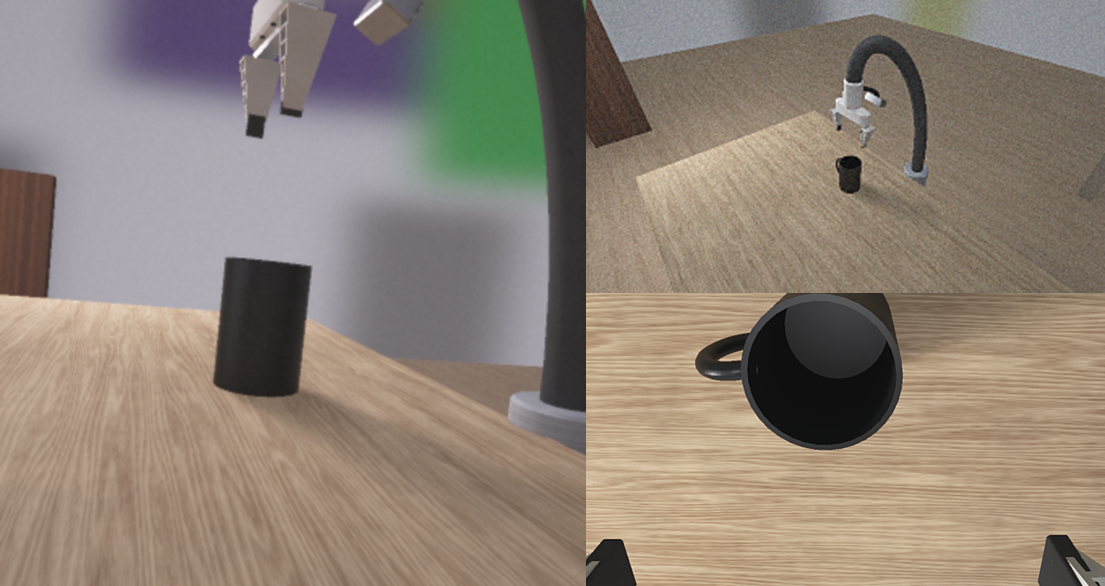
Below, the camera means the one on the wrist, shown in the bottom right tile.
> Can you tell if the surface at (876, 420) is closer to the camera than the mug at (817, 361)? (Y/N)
Y
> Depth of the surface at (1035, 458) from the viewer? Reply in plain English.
The surface at (1035, 458) is at a depth of 0.349 metres.
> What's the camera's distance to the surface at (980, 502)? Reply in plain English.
The range from the camera to the surface at (980, 502) is 0.369 metres.
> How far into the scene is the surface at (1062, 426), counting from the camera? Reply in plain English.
In this image, the depth of the surface at (1062, 426) is roughly 0.336 metres.
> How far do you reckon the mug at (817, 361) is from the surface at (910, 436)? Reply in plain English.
The mug at (817, 361) and the surface at (910, 436) sit about 0.090 metres from each other.
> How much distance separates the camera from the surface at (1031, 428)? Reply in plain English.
The camera sees the surface at (1031, 428) at a depth of 0.338 metres.
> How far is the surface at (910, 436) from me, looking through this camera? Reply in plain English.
In this image, the depth of the surface at (910, 436) is roughly 0.346 metres.
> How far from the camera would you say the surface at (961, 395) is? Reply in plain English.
The surface at (961, 395) sits 0.329 metres from the camera.
